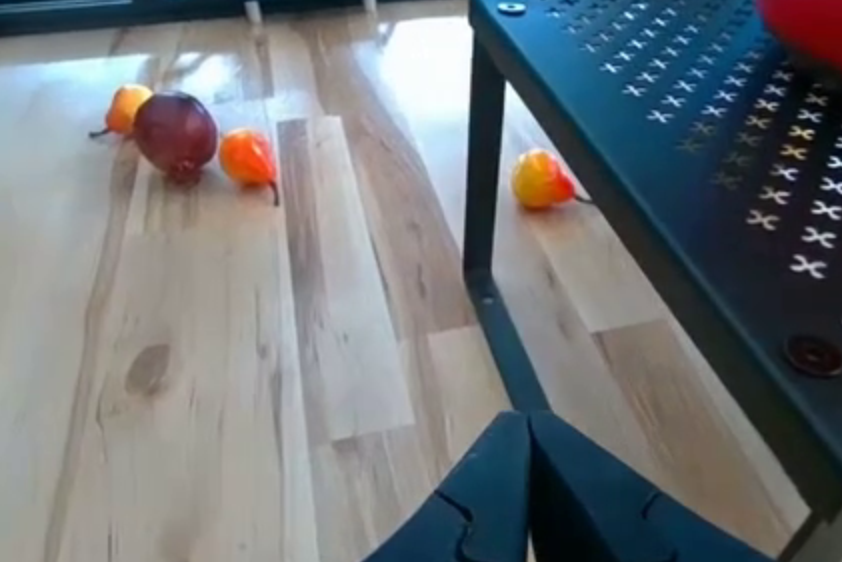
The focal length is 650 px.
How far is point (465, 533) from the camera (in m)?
0.065
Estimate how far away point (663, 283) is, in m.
0.136
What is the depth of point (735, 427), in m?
0.263
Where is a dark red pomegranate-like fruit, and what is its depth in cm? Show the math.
Pixel: (177, 135)
Edge pixels: (153, 163), (200, 103)
Span in the image = √((200 - 153)² + (163 - 103)²) = 76 px
Physical span ≈ 4.5 cm
Distance from the camera = focal length · physical span / span in the image = 650 · 4.5 / 76 = 38.5 cm
